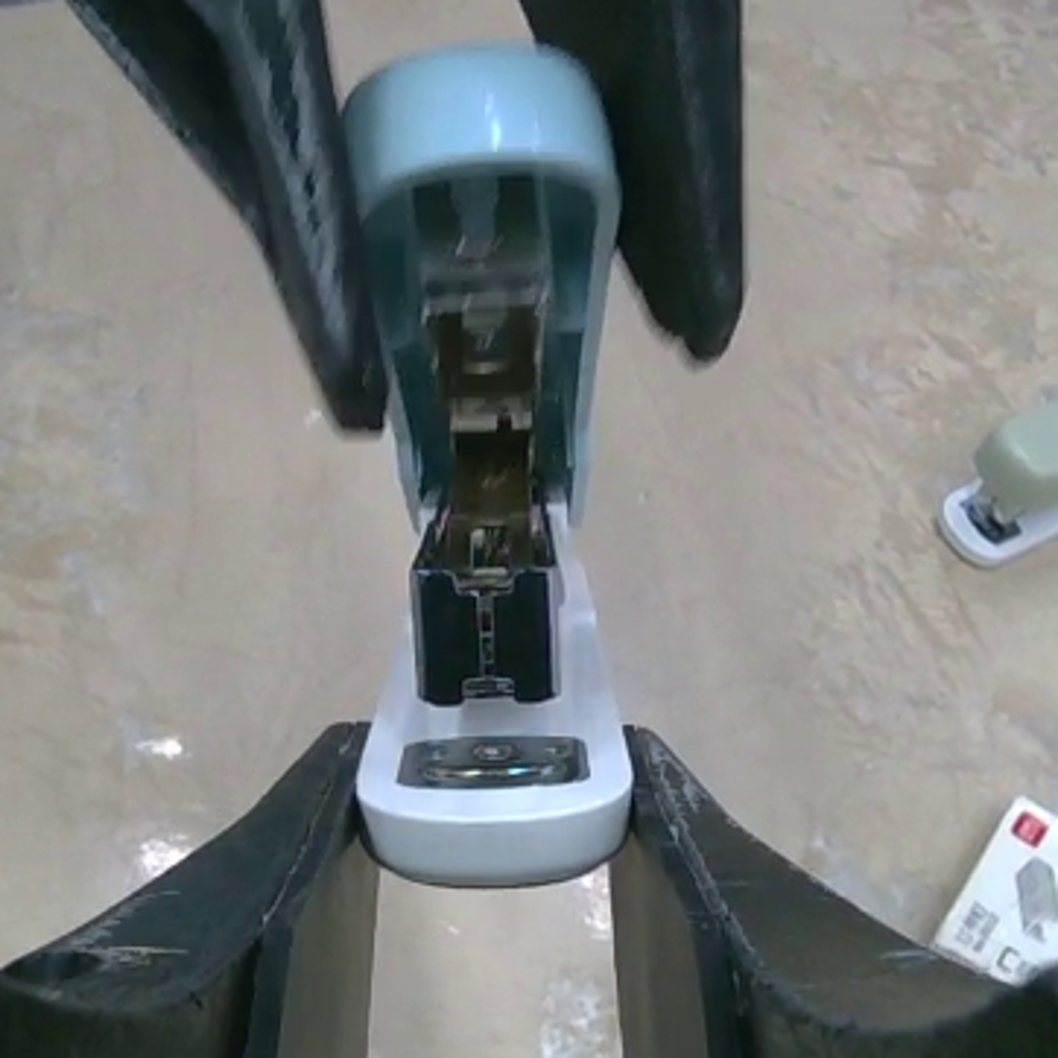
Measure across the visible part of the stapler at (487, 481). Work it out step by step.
True span ≈ 8.1 cm
Edge pixels: (480, 45), (495, 883)
Apparent span = √((495 - 480)² + (883 - 45)²) = 838 px
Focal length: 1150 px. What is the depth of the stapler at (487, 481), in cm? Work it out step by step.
Distance = focal length · true span / apparent span = 1150 · 8.1 / 838 = 11.1 cm
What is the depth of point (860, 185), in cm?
48.6
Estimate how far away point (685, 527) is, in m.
0.398
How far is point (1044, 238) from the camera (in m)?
0.471
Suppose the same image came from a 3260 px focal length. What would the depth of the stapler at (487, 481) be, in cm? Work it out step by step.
Distance = focal length · true span / apparent span = 3260 · 8.1 / 838 = 31.5 cm
